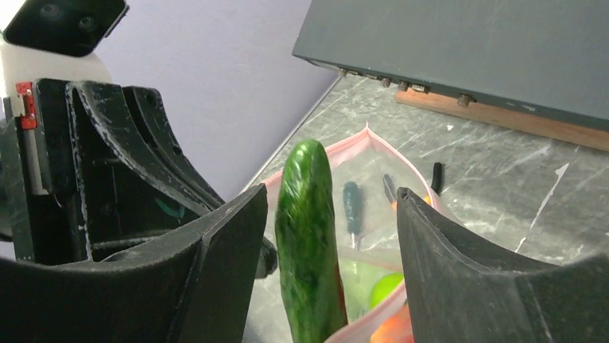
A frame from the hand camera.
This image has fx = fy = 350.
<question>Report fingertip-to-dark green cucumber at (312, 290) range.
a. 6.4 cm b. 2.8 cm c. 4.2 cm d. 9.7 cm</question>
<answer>c.</answer>
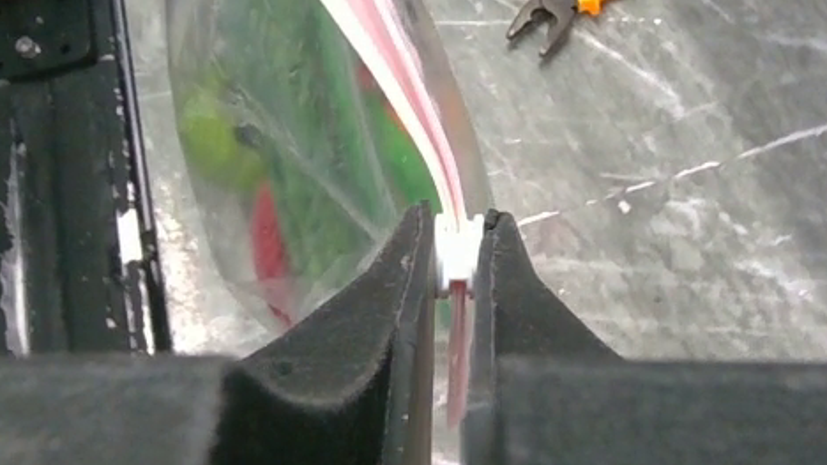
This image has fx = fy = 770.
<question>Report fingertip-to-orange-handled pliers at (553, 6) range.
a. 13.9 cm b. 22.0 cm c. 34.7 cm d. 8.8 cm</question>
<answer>c.</answer>
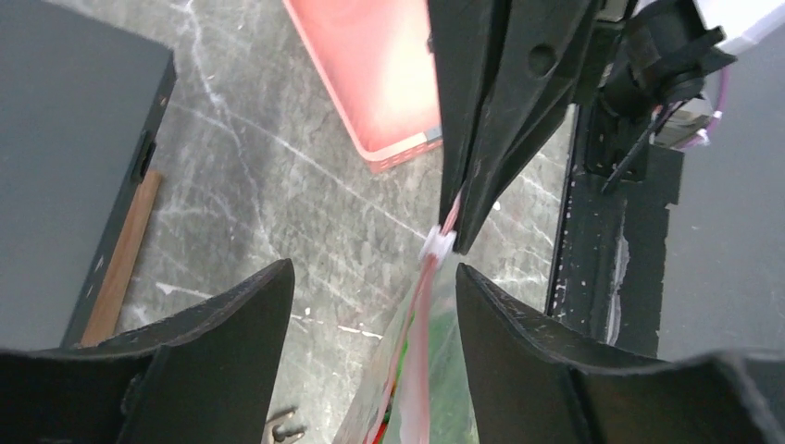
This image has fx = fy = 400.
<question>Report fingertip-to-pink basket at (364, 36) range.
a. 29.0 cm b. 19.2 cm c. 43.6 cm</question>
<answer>c.</answer>
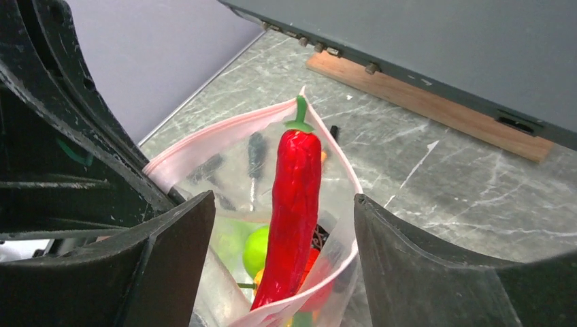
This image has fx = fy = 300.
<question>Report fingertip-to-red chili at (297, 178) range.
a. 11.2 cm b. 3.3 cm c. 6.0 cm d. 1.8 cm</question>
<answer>b.</answer>
